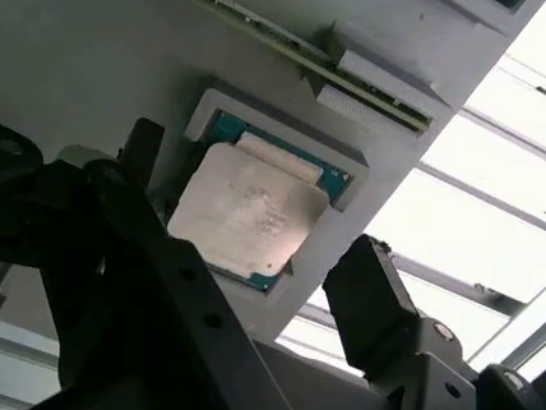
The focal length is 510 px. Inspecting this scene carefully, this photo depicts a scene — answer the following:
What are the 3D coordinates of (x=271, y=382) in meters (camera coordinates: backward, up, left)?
(-0.071, -0.025, 0.000)

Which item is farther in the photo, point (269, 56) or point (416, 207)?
point (416, 207)

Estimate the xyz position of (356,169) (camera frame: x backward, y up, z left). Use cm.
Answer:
(-16.2, 1.1, -2.6)

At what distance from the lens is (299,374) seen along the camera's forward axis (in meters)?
0.084

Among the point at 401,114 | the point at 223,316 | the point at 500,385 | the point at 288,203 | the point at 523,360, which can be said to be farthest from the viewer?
the point at 523,360

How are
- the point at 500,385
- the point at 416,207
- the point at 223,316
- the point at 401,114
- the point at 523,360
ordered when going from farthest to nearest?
the point at 523,360 → the point at 416,207 → the point at 401,114 → the point at 500,385 → the point at 223,316

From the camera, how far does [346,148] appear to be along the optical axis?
16.5 centimetres

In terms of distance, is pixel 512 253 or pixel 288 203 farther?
pixel 512 253

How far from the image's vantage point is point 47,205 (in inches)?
3.66

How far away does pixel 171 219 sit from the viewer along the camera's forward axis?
16.3 cm

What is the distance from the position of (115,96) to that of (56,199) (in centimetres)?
6.9

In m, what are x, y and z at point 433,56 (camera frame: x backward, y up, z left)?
(-0.156, 0.044, -0.047)

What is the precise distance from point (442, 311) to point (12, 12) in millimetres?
195

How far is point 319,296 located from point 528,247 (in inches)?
3.27

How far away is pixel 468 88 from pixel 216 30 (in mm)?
79

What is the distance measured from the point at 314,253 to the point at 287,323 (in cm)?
3.8

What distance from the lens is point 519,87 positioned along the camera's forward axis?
0.565 ft

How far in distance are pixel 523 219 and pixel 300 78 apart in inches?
4.13

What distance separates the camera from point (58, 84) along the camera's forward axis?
0.153 m

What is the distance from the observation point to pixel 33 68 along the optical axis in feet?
0.491

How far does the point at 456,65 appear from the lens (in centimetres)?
15.8

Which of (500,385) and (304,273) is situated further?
(304,273)

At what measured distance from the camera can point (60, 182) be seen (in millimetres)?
101
